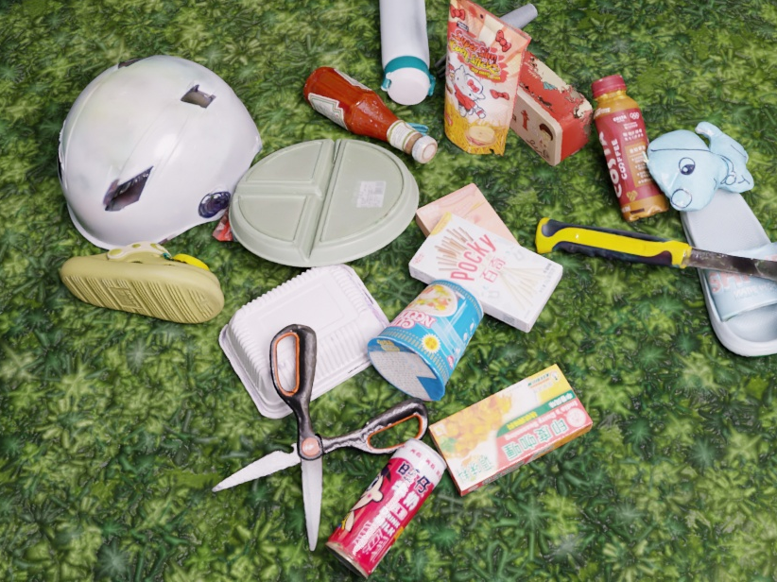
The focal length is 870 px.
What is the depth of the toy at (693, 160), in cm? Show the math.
Edges: (656, 183), (744, 148)
Real span ≈ 11.2 cm
Span in the image = √((744 - 656)² + (183 - 148)²) = 95 px
Distance from the camera = focal length · real span / span in the image = 870 · 11.2 / 95 = 102.6 cm
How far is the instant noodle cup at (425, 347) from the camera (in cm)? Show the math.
Edges: (451, 282), (398, 388)
Real span ≈ 13.0 cm
Span in the image = √((451 - 398)² + (388 - 282)²) = 119 px
Distance from the camera = focal length · real span / span in the image = 870 · 13.0 / 119 = 95.0 cm
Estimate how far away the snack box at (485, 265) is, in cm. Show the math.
Edges: (424, 240), (546, 302)
Real span ≈ 15.6 cm
Span in the image = √((546 - 424)² + (302 - 240)²) = 137 px
Distance from the camera = focal length · real span / span in the image = 870 · 15.6 / 137 = 99.1 cm
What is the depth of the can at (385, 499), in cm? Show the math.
Edges: (431, 448), (345, 564)
Real span ≈ 14.4 cm
Span in the image = √((431 - 345)² + (564 - 448)²) = 144 px
Distance from the camera = focal length · real span / span in the image = 870 · 14.4 / 144 = 87.0 cm
